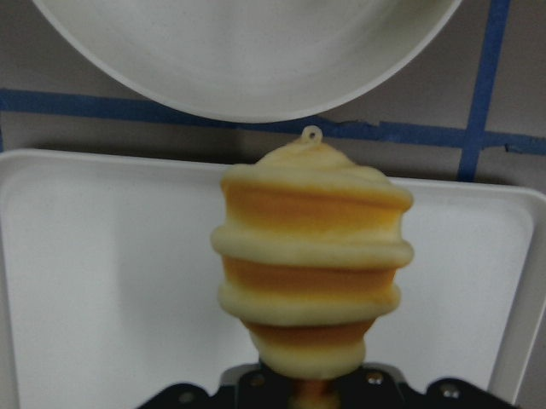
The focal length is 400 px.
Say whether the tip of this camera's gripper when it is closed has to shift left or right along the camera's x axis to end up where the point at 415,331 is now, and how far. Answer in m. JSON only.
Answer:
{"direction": "right", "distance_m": 0.071}

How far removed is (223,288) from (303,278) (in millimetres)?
26

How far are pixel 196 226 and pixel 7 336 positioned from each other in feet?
0.397

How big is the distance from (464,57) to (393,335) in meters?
0.157

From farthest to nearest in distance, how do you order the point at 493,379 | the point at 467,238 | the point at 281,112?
1. the point at 493,379
2. the point at 467,238
3. the point at 281,112

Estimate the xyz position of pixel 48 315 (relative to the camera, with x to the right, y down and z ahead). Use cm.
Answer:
(-12.2, 6.0, 21.4)

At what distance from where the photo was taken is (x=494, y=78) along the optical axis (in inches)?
7.83

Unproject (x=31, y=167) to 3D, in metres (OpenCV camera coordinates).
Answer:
(-0.117, -0.018, 0.191)

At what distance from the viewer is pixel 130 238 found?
20.5cm

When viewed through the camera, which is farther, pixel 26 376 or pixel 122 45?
pixel 26 376

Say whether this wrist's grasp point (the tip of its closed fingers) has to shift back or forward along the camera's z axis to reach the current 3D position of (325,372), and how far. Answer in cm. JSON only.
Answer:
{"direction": "back", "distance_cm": 5.0}

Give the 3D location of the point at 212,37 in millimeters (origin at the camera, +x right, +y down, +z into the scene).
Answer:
(-28, -76, 180)

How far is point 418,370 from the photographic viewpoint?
0.242m

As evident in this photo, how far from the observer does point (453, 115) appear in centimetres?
20.3

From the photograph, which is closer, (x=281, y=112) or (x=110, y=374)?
(x=281, y=112)

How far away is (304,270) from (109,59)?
122 mm

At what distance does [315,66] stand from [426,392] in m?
0.140

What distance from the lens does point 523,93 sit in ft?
0.664

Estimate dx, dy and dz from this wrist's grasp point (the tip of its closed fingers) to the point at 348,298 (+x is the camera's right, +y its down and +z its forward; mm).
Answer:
(8, -32, -54)

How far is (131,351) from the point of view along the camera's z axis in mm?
224

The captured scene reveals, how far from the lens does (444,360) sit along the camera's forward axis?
242mm

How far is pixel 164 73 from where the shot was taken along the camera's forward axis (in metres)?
0.174

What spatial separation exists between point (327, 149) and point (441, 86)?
0.116m

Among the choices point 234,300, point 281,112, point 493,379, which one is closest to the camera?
point 234,300

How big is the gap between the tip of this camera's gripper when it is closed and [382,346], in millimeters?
96

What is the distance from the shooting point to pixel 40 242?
20.2cm

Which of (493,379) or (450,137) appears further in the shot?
(493,379)
